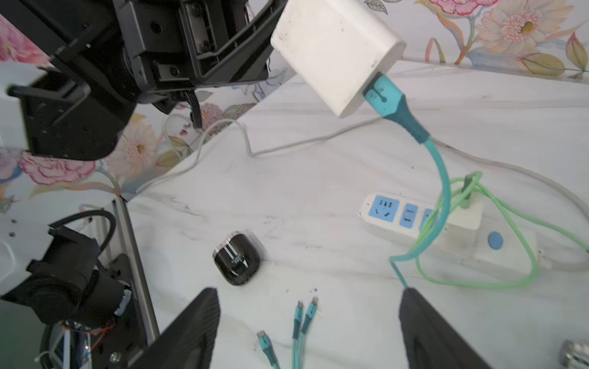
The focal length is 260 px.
### Between the surface at (211, 349) and the surface at (394, 306), which is at greater depth?
the surface at (394, 306)

### Which is at a greater distance from the camera, the surface at (455, 5) or the surface at (474, 190)?
the surface at (455, 5)

### The surface at (394, 306) from the surface at (68, 62), distance in cm? No need to be exact. Spell it out.
thirty-seven centimetres

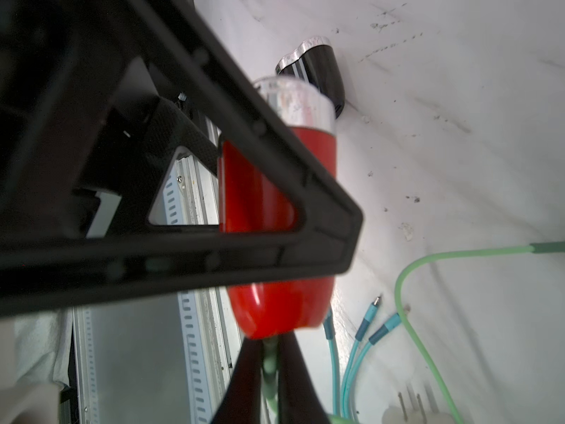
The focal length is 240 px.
### Between the surface at (373, 102) and the surface at (518, 232), which is at greater depth?
the surface at (373, 102)

### Which is at a greater distance from the camera, the surface at (488, 99) or the surface at (316, 41)?
the surface at (316, 41)

### The surface at (316, 41) from the surface at (518, 232), distance in cm? No need to be exact. Spell it out.
twenty centimetres

